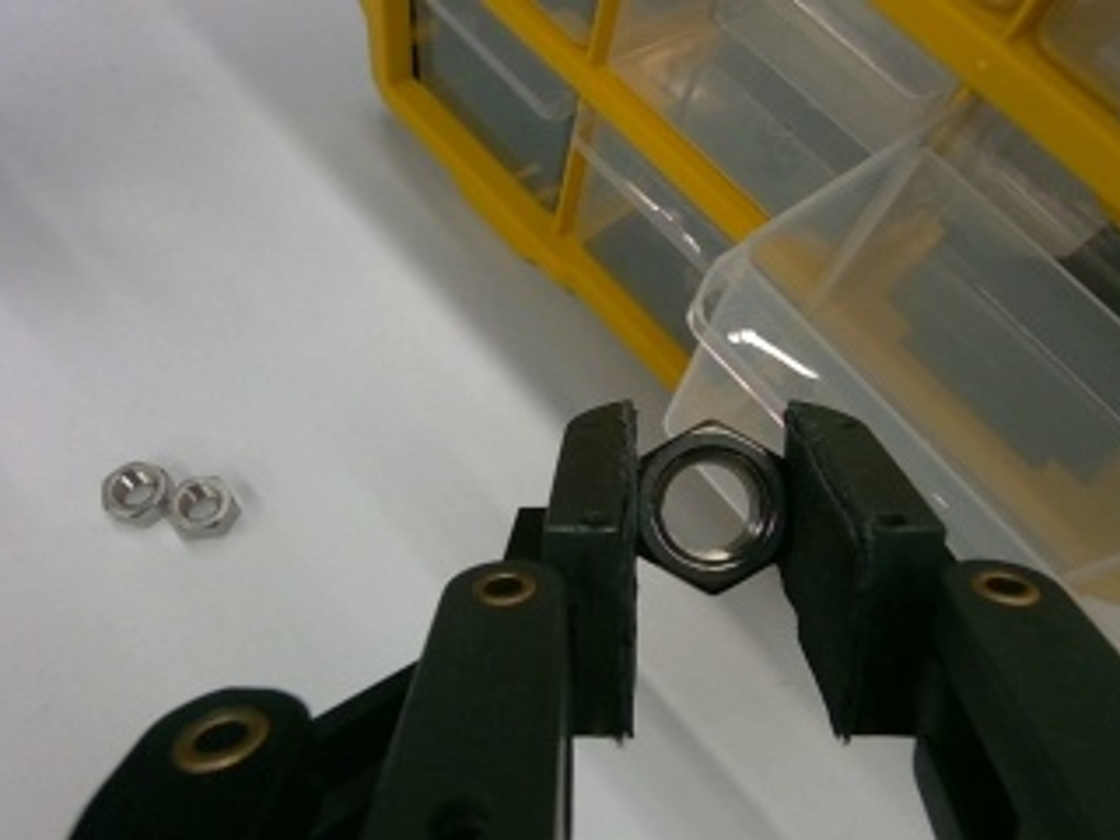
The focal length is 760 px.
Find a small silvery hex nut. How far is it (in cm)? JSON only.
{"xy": [134, 488], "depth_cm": 28.9}
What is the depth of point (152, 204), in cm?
34.9
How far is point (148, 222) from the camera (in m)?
0.344
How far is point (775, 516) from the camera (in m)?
0.086
